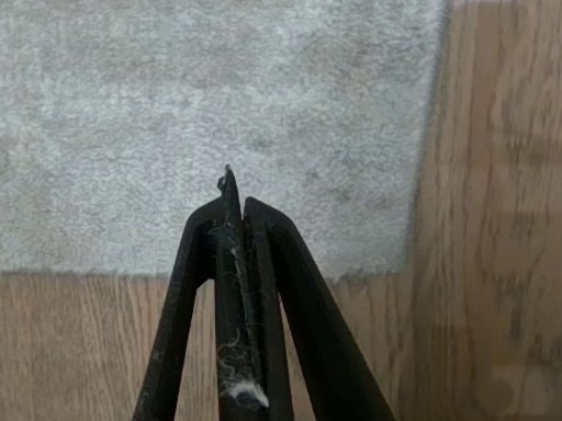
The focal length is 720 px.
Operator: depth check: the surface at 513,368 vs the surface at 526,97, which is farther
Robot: The surface at 513,368
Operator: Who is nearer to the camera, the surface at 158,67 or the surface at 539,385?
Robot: The surface at 158,67
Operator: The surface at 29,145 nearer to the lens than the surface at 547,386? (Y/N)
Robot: Y
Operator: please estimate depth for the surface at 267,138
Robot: Roughly 45.5 centimeters
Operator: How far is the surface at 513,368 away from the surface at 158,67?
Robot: Roughly 34.9 centimeters
